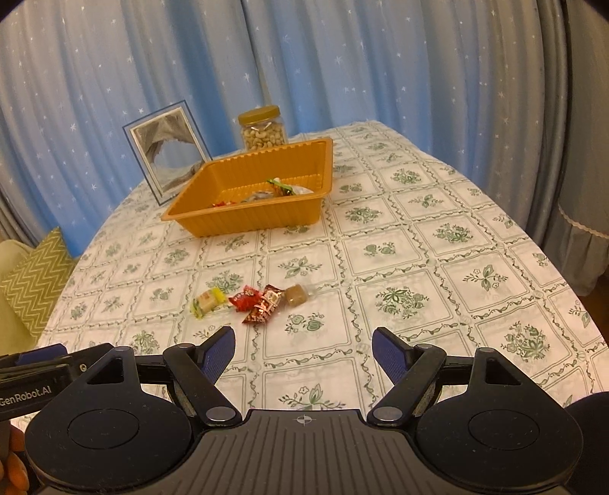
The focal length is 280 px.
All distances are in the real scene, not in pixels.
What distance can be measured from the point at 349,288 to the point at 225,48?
774mm

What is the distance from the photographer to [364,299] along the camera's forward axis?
291 millimetres

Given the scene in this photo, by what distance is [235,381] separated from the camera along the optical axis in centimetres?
24.7

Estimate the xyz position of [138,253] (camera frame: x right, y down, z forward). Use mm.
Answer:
(-315, -19, 480)

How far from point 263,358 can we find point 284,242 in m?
0.18

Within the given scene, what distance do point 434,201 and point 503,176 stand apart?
1011 mm

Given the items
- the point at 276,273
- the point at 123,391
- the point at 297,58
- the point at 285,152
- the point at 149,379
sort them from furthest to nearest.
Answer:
the point at 297,58 > the point at 285,152 > the point at 276,273 > the point at 149,379 > the point at 123,391

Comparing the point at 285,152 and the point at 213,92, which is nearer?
the point at 285,152

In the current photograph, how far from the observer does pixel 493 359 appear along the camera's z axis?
2.87 inches

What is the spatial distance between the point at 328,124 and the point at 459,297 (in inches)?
30.82

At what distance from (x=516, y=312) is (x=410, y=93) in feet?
2.94

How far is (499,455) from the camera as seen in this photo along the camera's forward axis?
36 mm

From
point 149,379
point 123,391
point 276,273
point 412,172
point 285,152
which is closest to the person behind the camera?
point 123,391

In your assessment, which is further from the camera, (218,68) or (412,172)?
(218,68)

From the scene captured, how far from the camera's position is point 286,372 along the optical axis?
24.4 centimetres

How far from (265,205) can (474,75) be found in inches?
38.23

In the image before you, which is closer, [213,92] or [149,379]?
[149,379]

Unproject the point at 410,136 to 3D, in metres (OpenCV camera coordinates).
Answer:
(0.397, -0.471, 0.934)

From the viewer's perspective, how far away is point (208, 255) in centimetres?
41.8

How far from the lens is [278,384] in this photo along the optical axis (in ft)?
0.78

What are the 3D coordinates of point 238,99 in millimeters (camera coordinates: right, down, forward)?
(-196, -497, 746)

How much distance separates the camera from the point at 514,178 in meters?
1.00

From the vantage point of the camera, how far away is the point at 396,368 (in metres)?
0.10
